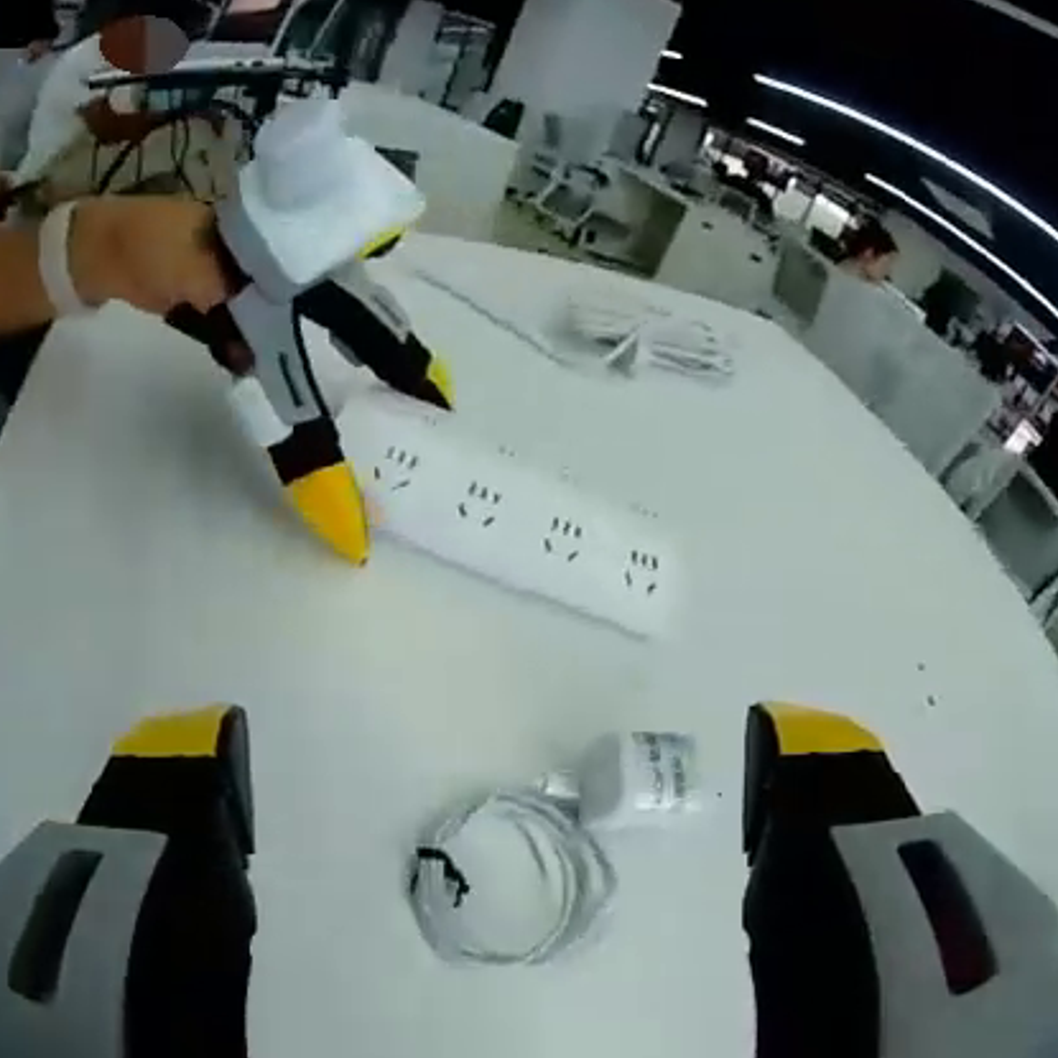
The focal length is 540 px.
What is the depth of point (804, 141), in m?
3.71
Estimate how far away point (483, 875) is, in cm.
16.4
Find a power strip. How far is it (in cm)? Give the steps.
Position in the image: (442, 493)
Edge pixels: (479, 574), (529, 467)
Span in pixels = √((529 - 479)² + (574 - 467)²) = 118 px
Actual span ≈ 6.3 cm
Distance = focal length · actual span / span in pixels = 540 · 6.3 / 118 = 28.8 cm
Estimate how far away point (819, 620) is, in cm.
33.7
